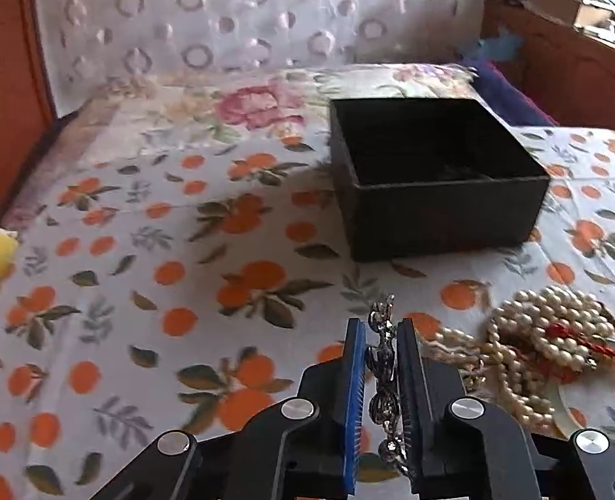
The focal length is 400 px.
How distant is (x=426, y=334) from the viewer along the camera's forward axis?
207 mm

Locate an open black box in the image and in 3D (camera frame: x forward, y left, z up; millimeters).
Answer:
(435, 171), at (317, -105, 65)

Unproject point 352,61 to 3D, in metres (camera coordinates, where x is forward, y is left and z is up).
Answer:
(2.013, -0.215, 1.024)

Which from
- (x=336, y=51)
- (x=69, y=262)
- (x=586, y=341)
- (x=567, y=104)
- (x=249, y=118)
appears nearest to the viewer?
(x=586, y=341)

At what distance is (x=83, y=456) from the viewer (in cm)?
16.0

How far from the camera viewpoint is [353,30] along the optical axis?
189.9 cm

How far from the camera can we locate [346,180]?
242 mm

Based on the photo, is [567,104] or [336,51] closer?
[567,104]

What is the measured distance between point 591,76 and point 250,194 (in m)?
1.637

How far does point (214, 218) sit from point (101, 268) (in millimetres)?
92

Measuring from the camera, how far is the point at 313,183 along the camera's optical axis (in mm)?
317

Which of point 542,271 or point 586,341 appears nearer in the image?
point 586,341

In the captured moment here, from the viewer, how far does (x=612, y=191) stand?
0.296 m

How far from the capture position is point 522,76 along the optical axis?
5.438ft

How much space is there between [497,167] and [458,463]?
26.2 cm

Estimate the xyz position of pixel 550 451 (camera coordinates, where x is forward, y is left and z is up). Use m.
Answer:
(0.060, -0.045, -0.040)

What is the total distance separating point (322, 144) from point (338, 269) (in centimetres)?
16.1

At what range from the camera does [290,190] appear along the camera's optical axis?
0.313 metres

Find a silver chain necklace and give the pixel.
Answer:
(383, 375)
